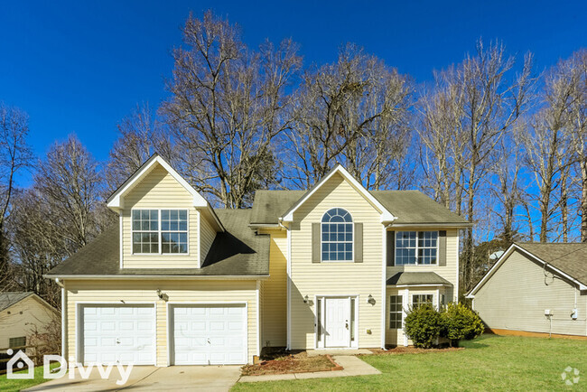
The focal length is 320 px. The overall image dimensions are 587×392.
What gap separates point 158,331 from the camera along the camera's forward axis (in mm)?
10766

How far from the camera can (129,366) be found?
34.8 feet

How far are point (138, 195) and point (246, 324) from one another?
578cm

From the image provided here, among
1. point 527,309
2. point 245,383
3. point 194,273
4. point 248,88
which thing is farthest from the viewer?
point 248,88

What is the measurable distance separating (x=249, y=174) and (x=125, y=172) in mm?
9833

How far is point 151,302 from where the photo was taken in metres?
10.8

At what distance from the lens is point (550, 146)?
2450cm

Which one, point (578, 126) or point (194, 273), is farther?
point (578, 126)

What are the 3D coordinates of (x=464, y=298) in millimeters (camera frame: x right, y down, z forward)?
(11668, 6988, 22062)

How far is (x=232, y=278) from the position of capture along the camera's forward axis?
428 inches

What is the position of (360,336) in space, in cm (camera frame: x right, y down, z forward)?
(259, 540, 1244)

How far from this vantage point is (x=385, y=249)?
12.7 metres

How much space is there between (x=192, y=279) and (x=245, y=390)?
163 inches

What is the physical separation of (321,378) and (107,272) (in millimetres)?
7586

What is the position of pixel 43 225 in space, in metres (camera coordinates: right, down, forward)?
(-18.62, 2.19, 24.12)

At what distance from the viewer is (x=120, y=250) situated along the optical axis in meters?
11.0

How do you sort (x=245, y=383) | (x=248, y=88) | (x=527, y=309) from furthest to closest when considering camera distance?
(x=248, y=88), (x=527, y=309), (x=245, y=383)

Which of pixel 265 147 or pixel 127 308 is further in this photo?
pixel 265 147

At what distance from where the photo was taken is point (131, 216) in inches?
436

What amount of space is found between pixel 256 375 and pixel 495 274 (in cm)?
1676

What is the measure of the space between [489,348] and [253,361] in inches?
357

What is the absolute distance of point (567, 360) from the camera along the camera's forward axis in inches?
398

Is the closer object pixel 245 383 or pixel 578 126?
pixel 245 383
